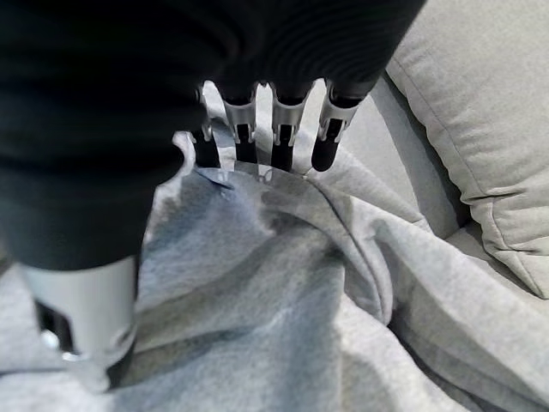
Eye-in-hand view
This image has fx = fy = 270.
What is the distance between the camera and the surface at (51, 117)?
1.6in

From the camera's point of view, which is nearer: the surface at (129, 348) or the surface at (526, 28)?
The surface at (129, 348)

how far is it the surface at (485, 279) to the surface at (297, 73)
5.5in

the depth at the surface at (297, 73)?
3.0in

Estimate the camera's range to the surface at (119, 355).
2.9in

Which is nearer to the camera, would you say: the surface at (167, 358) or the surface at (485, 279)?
The surface at (167, 358)

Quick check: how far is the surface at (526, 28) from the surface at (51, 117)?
14.9in

